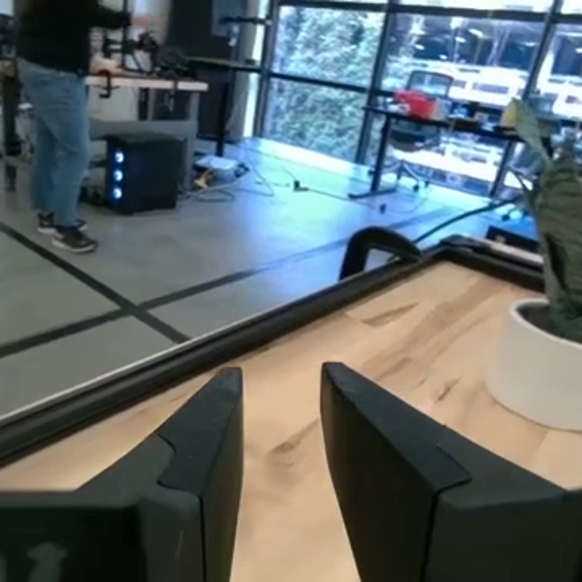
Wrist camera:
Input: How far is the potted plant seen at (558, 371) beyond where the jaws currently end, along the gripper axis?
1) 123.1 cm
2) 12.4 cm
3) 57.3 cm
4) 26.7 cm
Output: 4) 26.7 cm
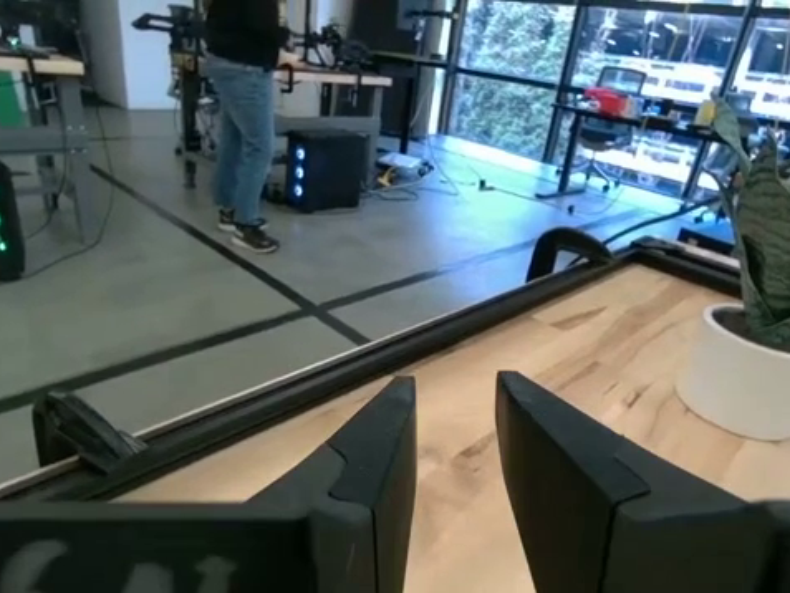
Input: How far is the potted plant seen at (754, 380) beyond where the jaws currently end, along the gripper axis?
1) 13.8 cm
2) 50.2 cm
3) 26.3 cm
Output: 3) 26.3 cm
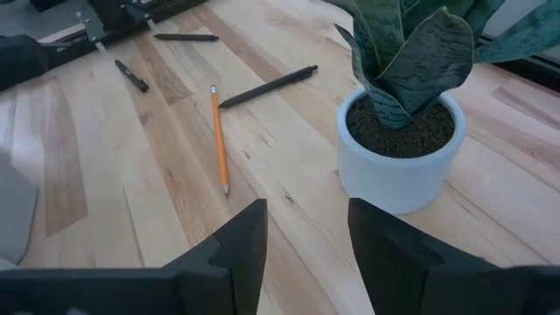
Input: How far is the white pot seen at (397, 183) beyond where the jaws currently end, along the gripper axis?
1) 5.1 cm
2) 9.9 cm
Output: 2) 9.9 cm
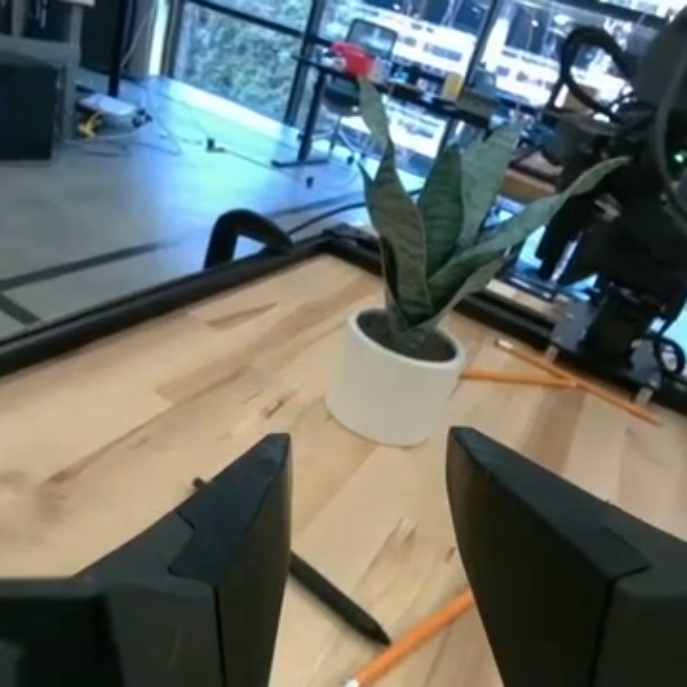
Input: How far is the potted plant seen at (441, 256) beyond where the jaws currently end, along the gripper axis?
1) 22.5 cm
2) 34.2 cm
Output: 2) 34.2 cm
